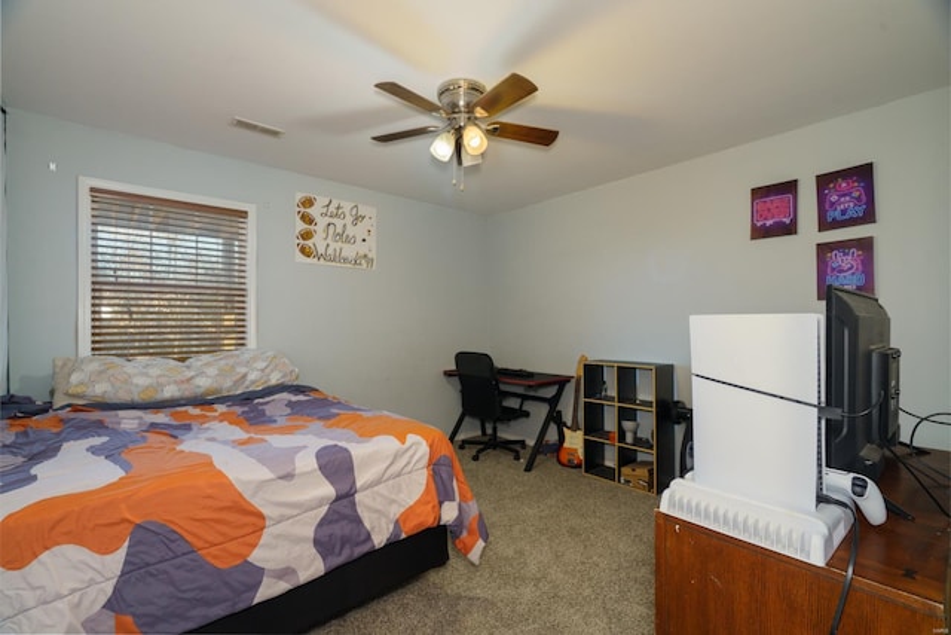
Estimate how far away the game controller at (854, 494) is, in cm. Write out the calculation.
Edge pixels: (824, 469), (887, 514)
Actual span ≈ 18.2 cm
Span in the image = sqrt((887 - 824)^2 + (514 - 469)^2) = 77 px
Focal length ≈ 430 px
Depth = focal length * actual span / span in the image = 430 * 18.2 / 77 = 101.6 cm
